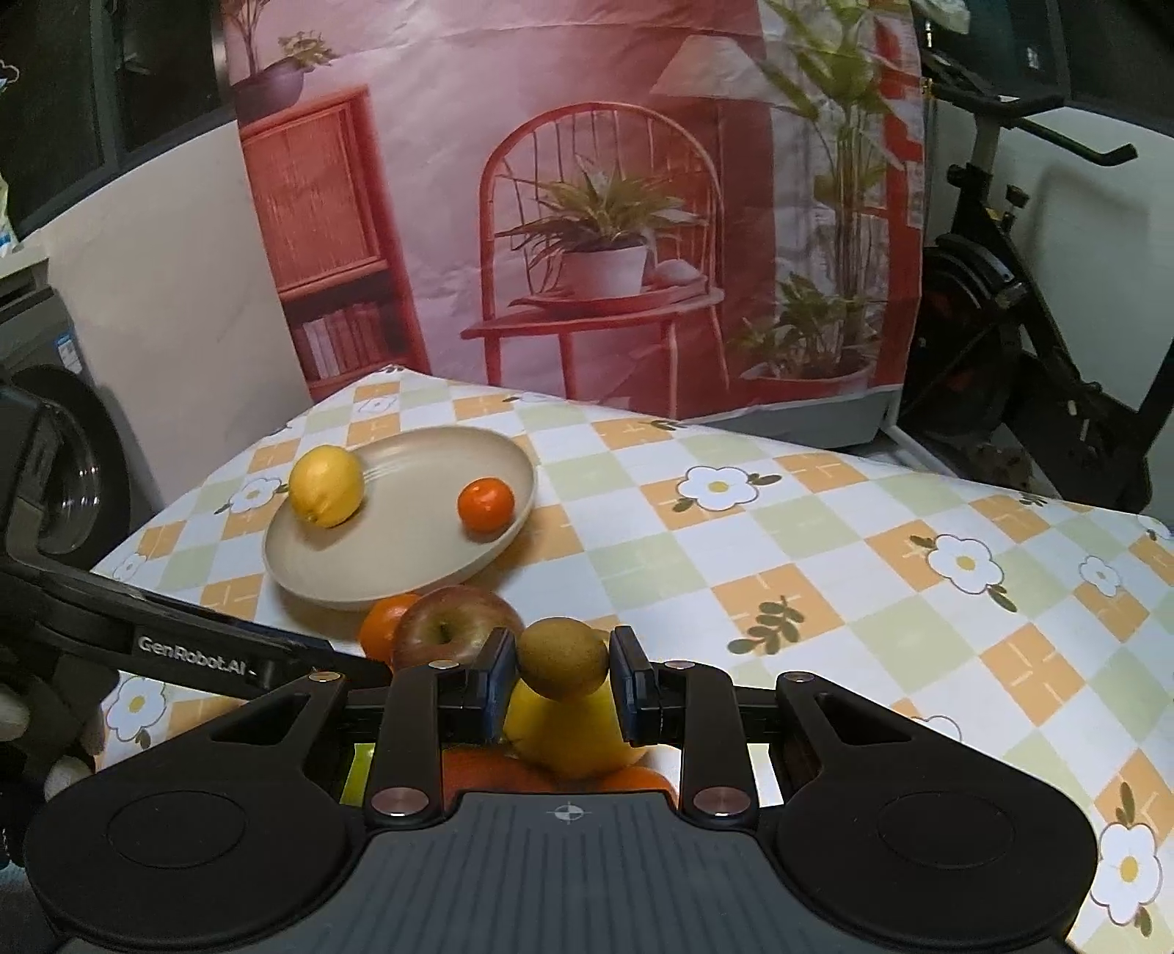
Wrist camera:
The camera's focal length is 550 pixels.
Which way should the wrist shift in the image, right or left, to go from hovering above the small brown kiwi seen at (560, 654) to hovering above the lemon seen at (328, 475)?
A) right
B) left
Answer: B
If something were placed exactly halfway between the small brown kiwi seen at (560, 654) and the lemon seen at (328, 475), would it appear to the left of the small brown kiwi seen at (560, 654)?
A) yes
B) no
Answer: A
